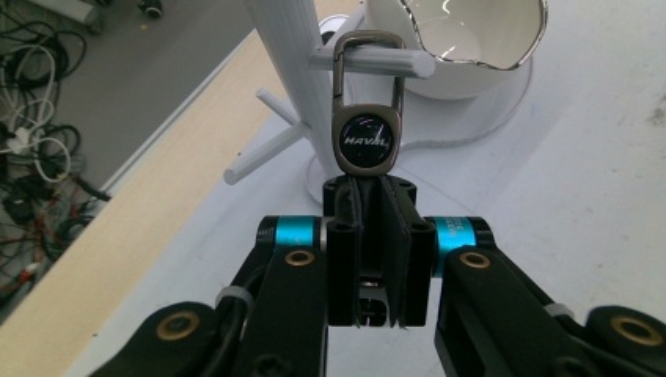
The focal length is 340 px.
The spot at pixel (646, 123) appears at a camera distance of 291mm.
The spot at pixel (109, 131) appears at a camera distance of 1067mm.
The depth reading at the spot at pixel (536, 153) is 293mm.
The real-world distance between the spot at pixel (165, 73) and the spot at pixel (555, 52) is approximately 1112mm.
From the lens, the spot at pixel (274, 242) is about 86mm away.
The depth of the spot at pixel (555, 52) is 315mm.
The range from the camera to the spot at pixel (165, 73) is 1099mm.
